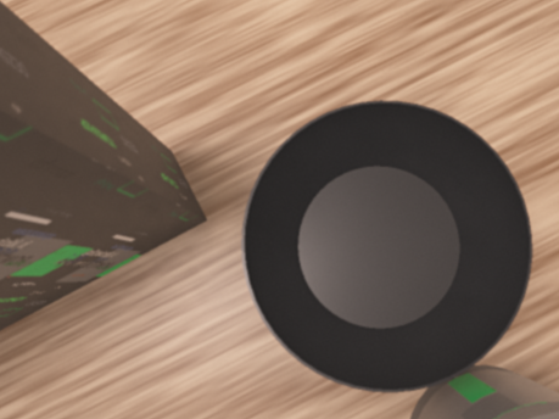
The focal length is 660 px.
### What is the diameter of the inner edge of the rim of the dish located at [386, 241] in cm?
10.4

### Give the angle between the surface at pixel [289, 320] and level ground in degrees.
59

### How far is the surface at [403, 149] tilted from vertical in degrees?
40

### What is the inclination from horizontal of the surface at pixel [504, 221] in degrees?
61

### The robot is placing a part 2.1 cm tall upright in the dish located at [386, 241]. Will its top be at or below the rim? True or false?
true

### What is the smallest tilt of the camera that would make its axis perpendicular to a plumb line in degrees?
83

